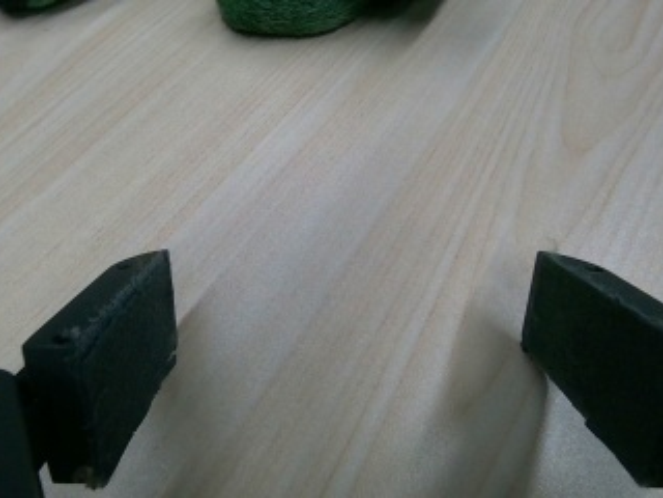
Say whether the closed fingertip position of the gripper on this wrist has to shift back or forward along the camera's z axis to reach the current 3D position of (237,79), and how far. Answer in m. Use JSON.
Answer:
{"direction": "forward", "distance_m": 0.029}

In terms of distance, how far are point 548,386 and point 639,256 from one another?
0.04 metres

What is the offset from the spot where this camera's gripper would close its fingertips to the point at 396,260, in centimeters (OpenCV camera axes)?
(1.2, -0.5, 0.1)

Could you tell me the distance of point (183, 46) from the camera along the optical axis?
149 millimetres

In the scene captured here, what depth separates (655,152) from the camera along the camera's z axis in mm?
135

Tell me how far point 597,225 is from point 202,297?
0.10 m

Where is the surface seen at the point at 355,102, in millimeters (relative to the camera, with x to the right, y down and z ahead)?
(7, -45, 139)

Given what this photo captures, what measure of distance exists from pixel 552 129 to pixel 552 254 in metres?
0.07

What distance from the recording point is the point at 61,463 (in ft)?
0.19

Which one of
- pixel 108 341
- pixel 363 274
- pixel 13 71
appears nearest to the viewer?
pixel 108 341

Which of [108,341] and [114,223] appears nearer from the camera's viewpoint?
[108,341]

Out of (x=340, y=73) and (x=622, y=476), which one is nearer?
(x=622, y=476)

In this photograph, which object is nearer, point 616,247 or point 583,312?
point 583,312

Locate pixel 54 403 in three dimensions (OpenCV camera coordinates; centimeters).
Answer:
(-3.6, 2.0, 5.7)

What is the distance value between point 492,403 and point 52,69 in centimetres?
16.2

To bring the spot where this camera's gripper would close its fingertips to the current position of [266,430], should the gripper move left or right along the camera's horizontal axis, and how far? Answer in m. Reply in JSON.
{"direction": "left", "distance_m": 0.018}

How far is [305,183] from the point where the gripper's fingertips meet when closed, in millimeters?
30

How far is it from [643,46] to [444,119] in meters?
0.08

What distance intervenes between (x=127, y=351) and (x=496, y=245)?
0.09 m

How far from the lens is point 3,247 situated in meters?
0.11

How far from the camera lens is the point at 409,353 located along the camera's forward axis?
10.4 cm

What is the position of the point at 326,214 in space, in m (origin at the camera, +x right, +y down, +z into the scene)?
(-0.002, -0.009, 0.120)

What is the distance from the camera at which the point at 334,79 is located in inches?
5.66

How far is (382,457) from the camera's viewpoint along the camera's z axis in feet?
0.31

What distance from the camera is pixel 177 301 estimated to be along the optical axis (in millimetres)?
107

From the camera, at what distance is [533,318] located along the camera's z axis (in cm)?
9.4

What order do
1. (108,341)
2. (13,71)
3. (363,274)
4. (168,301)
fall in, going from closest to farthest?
(108,341) → (168,301) → (363,274) → (13,71)
